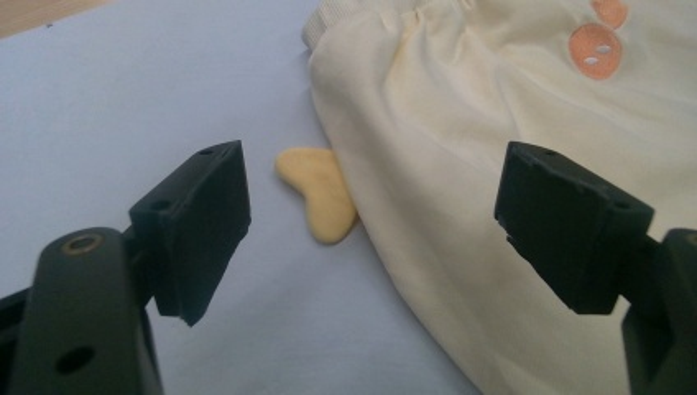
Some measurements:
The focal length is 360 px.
Tell me the distance from the viewpoint to the surface at <495, 274>.
The z-distance from the camera to the surface at <495, 274> is 4.4 inches.
Now determine: the surface at <563, 275> or the surface at <5, 260>, which is farther from the camera?
From the camera's viewpoint, the farther of the surface at <563, 275> and the surface at <5, 260> is the surface at <5, 260>.
Distance of the surface at <671, 208> relative to the surface at <5, 260>?
Measured in 3D, the distance from the surface at <5, 260> to the surface at <671, 208> is 10.8 inches.
What's the camera depth reading for the surface at <35, 140>?
The distance between the lens and the surface at <35, 140> is 6.6 inches.
Is the surface at <403, 160> nearer than 10 inches to the camera or not?
Yes
how far the surface at <563, 275> from the surface at <35, 140>
A straight line from the surface at <563, 275> to the surface at <35, 140> would be 8.7 inches long.
Checking: how far is the surface at <492, 35> from my camera right now?
The surface at <492, 35> appears at a camera distance of 7.4 inches.
What distance separates the surface at <671, 208> from the camera?
The camera is separated from the surface at <671, 208> by 5.8 inches.
